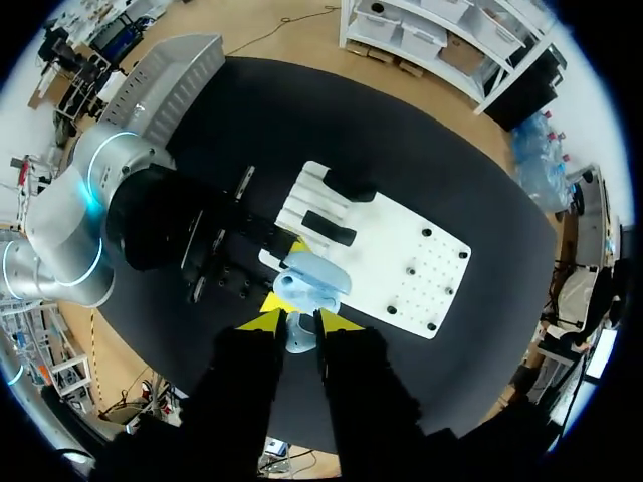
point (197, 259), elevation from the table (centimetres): 13.2
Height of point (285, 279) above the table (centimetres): 13.8
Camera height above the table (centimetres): 28.4
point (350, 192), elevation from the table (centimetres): 3.0
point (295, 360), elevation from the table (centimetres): 0.0
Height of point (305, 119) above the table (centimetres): 0.0
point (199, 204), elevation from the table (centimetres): 13.8
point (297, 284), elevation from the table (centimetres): 13.9
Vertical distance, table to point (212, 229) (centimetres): 13.1
